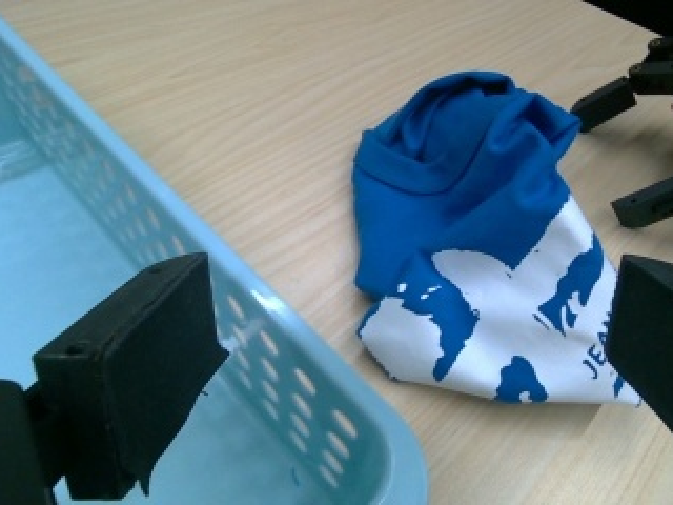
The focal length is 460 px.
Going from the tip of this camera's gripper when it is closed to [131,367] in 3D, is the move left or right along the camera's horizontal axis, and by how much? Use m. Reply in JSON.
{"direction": "left", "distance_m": 0.048}

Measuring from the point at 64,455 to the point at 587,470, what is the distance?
186 millimetres

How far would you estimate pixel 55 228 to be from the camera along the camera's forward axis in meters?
0.237

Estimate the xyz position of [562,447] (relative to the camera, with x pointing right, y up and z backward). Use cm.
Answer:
(9.3, -8.0, -18.0)

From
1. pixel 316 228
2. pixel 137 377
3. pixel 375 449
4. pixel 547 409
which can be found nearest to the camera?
pixel 137 377

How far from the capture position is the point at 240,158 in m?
0.279

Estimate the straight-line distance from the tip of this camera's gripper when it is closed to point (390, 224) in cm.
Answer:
11.4

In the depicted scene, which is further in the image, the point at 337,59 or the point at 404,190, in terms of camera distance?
the point at 337,59

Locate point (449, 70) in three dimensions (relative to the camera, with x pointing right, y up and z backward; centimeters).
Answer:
(9.1, 14.7, -36.2)

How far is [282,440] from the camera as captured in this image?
172 mm

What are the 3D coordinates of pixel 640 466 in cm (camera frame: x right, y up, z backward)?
(12.4, -8.7, -17.6)

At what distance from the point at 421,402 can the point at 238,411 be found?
75mm

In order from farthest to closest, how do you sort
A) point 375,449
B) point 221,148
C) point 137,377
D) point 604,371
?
point 221,148 → point 604,371 → point 375,449 → point 137,377

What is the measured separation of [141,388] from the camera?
0.233 feet

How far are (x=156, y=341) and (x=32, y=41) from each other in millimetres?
372

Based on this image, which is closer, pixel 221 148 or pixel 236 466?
pixel 236 466

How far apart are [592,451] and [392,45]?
0.331 m

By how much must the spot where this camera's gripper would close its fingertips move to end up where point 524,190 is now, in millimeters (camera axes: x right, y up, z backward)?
(55, 32, -60)

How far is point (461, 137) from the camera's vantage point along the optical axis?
21.1 centimetres

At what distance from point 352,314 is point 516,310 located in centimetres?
7.5

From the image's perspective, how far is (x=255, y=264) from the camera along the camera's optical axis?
0.231m

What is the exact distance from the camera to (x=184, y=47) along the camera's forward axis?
356mm

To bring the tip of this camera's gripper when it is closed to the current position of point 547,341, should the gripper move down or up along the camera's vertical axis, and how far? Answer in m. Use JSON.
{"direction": "down", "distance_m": 0.027}

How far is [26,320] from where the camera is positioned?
205 millimetres

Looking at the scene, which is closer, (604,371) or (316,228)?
(604,371)

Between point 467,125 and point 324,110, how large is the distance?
0.440 ft

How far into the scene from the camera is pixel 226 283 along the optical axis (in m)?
0.131
